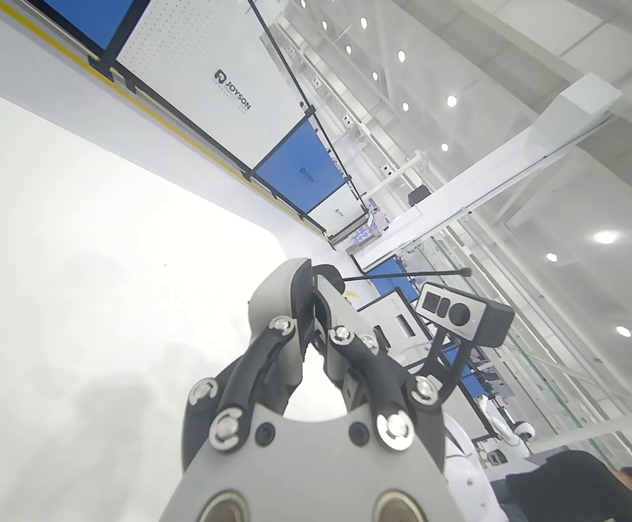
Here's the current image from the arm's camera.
Question: What's farther from the viewpoint: point <386, 34> or point <65, 347>?
Answer: point <386, 34>

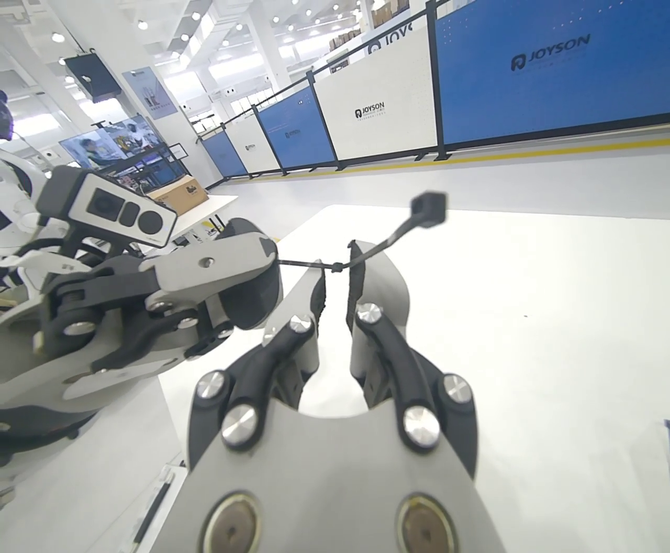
Question: What's farther from the viewpoint: point <236, 164> or point <357, 55>?
Answer: point <236, 164>

